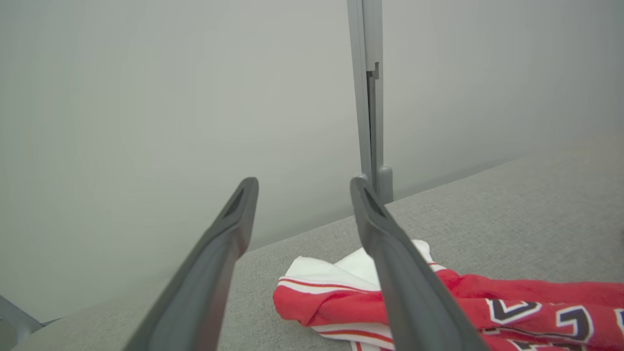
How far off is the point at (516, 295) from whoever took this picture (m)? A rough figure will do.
0.18 m.
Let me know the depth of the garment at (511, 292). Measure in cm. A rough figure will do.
18 cm.
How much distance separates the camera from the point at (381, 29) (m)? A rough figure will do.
0.45 m.
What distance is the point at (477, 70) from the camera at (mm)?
520 mm.
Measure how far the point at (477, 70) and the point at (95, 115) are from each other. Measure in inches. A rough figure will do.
31 in.
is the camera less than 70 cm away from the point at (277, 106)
Yes.
